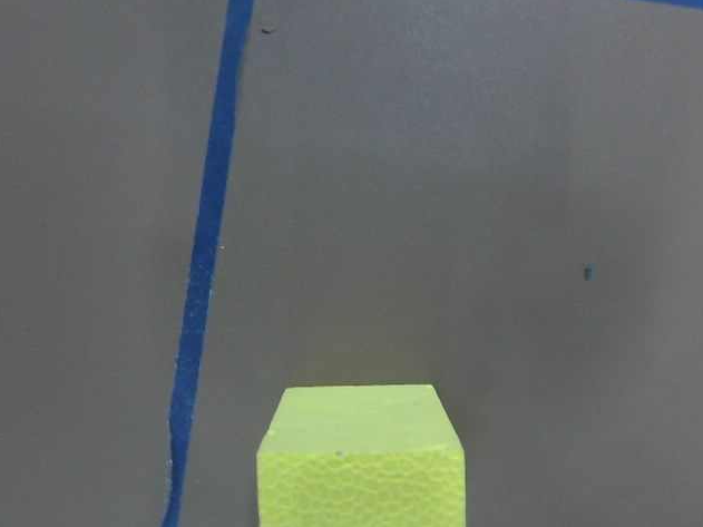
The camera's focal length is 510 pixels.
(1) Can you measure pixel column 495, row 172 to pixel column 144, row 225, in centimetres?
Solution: It comes to 14.3 cm.
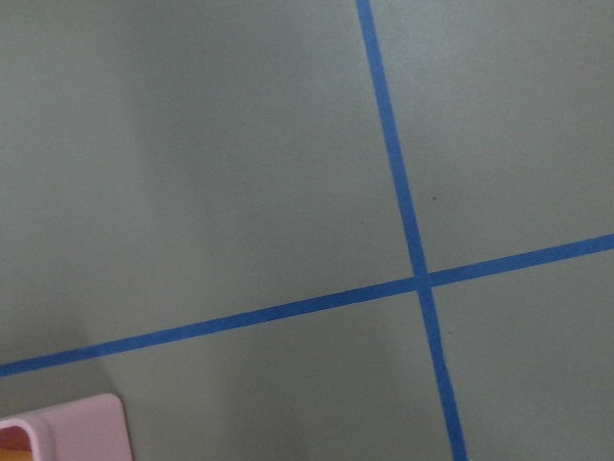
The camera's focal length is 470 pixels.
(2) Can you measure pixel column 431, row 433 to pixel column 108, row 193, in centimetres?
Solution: It comes to 31.0 cm.
